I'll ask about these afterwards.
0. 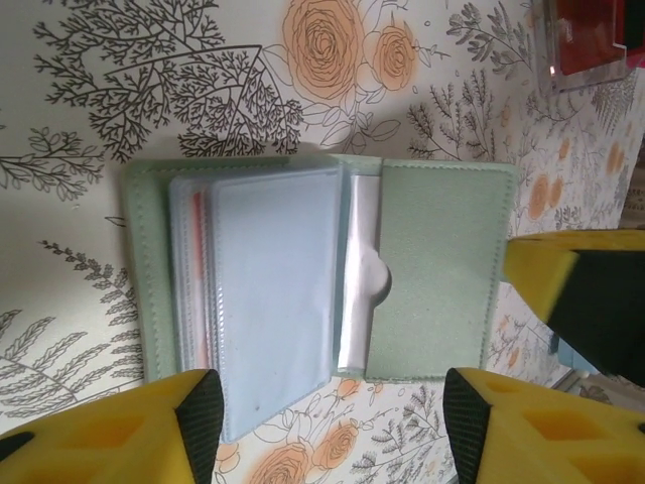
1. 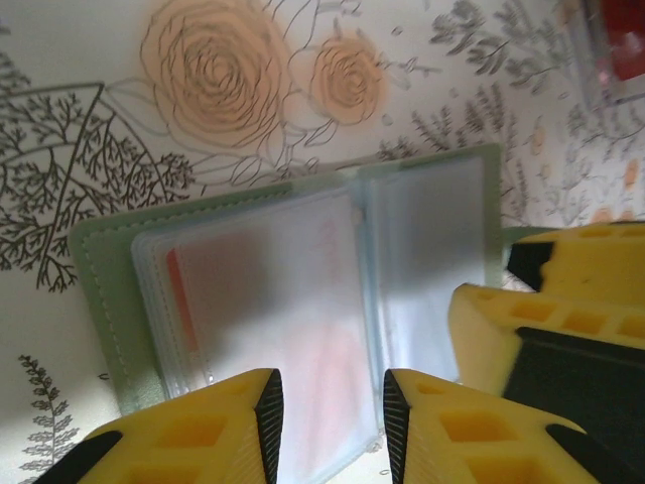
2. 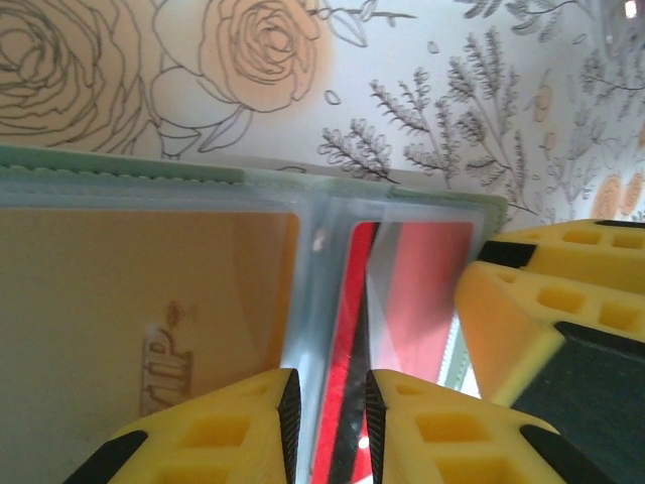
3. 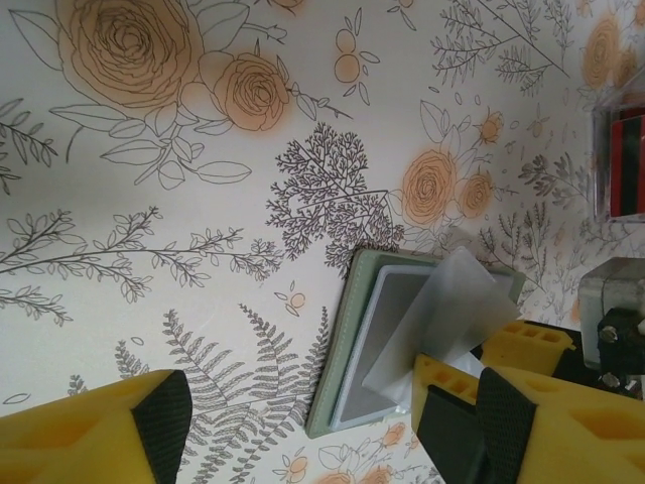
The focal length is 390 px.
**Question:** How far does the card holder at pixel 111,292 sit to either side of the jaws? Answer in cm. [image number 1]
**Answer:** left 5

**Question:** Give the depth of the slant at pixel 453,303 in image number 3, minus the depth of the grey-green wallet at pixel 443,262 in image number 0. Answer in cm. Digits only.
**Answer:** 6

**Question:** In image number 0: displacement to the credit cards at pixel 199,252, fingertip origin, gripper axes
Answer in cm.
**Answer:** left 4, up 2 and forward 4

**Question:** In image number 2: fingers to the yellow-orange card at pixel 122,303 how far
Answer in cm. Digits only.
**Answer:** 5

